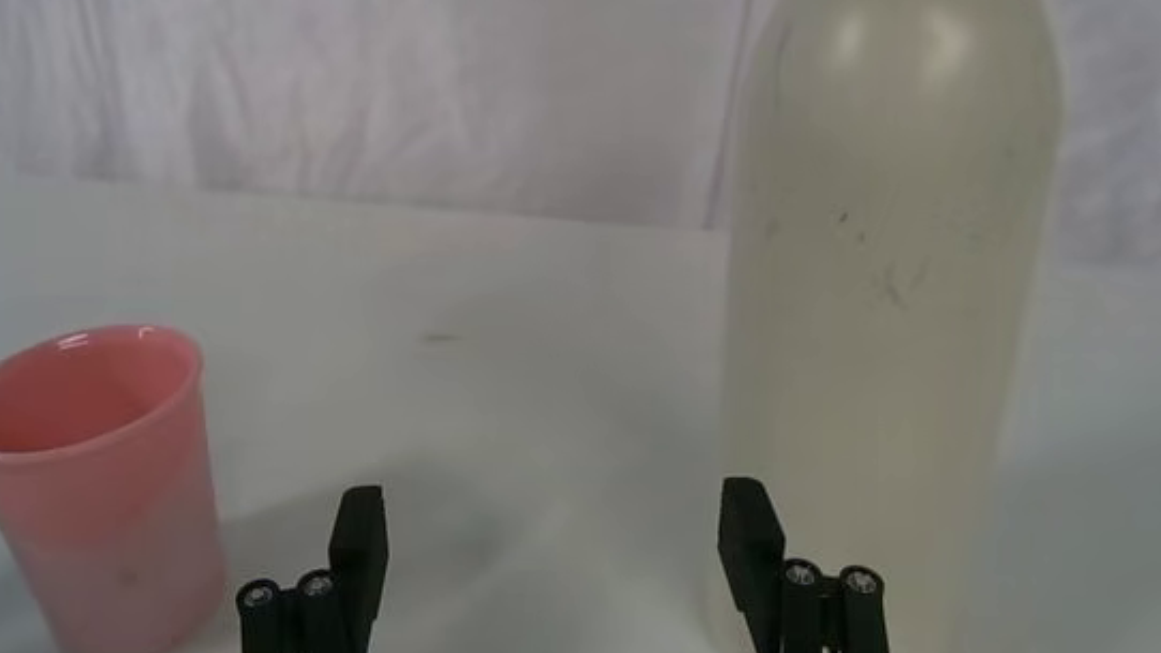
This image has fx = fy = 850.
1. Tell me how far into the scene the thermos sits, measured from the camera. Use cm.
16.8cm
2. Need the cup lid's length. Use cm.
10.1cm
